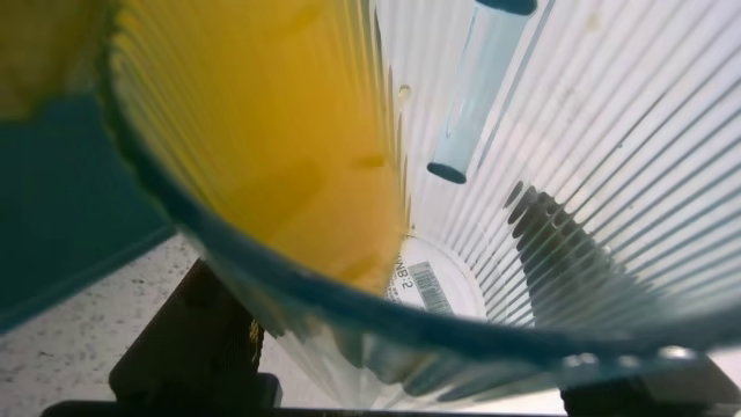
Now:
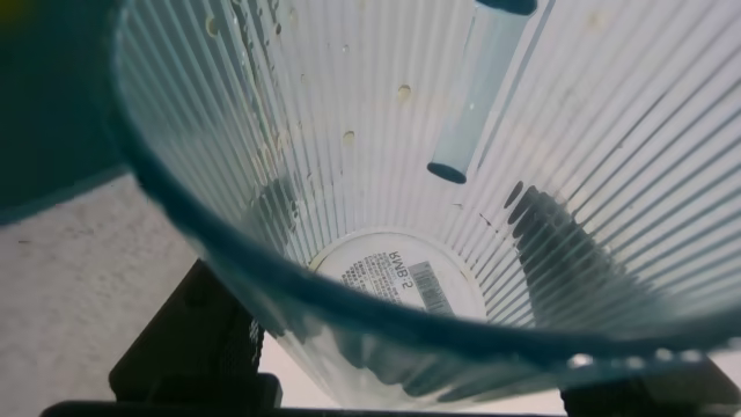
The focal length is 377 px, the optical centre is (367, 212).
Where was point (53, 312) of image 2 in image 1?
hidden
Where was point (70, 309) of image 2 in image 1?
hidden
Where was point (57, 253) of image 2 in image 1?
[167, 289]
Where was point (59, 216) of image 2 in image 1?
[166, 254]
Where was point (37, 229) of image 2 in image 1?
[149, 269]
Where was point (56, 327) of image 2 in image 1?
hidden
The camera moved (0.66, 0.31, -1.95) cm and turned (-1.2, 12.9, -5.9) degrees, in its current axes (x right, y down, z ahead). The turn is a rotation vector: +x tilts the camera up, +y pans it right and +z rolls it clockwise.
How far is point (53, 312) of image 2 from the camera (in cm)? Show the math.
In image 1: hidden, so can't triangulate
Depth ≈ 21.2 cm
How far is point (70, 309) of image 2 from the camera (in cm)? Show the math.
In image 1: hidden, so can't triangulate
Depth ≈ 22.3 cm
